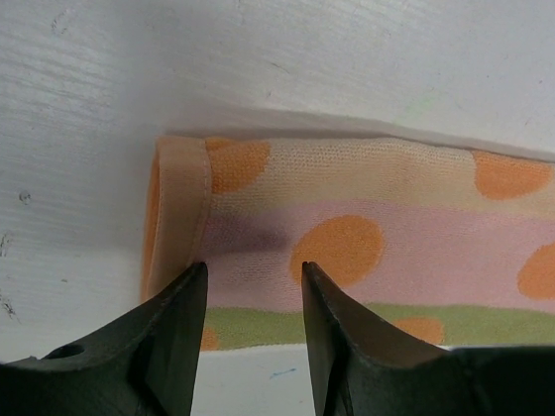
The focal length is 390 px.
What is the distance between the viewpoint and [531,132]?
173 mm

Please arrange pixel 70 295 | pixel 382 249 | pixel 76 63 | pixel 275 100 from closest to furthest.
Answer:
pixel 76 63 → pixel 275 100 → pixel 70 295 → pixel 382 249

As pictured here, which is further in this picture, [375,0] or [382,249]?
[382,249]

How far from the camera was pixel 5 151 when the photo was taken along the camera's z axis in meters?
0.125

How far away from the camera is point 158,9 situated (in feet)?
0.376

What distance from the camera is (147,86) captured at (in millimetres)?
125

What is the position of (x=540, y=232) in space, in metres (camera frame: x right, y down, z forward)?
(0.139, 0.013, 0.202)

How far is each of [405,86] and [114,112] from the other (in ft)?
0.348

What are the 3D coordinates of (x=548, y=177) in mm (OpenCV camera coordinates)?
(127, -14, 179)

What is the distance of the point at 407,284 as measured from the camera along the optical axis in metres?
0.199

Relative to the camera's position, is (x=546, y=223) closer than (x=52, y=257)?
No

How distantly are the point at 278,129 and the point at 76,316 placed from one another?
119 mm

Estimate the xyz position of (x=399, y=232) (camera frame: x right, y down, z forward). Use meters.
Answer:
(0.056, 0.011, 0.178)

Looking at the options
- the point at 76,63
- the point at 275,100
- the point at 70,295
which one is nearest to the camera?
the point at 76,63

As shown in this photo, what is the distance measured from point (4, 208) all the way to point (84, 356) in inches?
3.76

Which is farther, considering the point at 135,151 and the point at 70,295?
the point at 70,295

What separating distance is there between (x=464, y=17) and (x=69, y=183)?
0.154 meters

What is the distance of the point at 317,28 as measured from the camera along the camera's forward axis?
0.420ft

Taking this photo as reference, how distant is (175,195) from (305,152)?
48 millimetres

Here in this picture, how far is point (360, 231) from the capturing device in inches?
6.75

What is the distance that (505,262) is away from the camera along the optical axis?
208 millimetres

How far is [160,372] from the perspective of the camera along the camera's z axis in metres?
0.081

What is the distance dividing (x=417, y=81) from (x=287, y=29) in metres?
0.056
